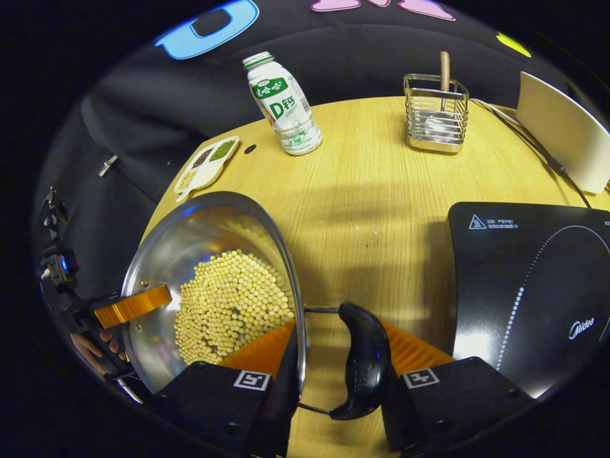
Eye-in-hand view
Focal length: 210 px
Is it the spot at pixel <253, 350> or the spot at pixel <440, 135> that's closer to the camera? The spot at pixel <253, 350>, by the look of it.
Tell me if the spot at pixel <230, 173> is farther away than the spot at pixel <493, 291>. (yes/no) Yes
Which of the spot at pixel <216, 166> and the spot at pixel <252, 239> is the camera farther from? The farther one is the spot at pixel <216, 166>.
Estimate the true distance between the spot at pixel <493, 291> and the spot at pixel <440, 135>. Straight line: 21.0 cm.
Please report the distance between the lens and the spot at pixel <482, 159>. Around 17.5 cm.
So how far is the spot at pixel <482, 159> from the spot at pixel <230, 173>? I get 40.2 cm.
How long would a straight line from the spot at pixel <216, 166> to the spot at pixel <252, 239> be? Somewhere around 24.5 cm.
